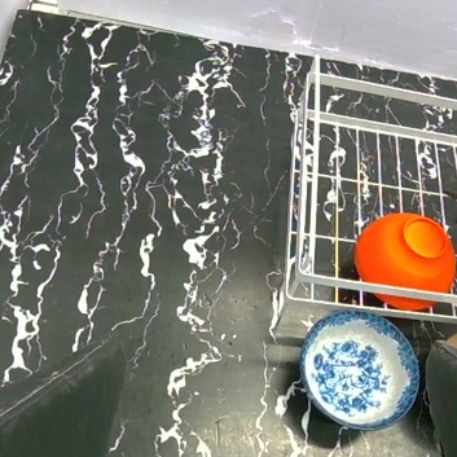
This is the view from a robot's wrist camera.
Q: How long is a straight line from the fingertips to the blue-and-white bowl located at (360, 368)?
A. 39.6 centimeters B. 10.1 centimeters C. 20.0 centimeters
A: A
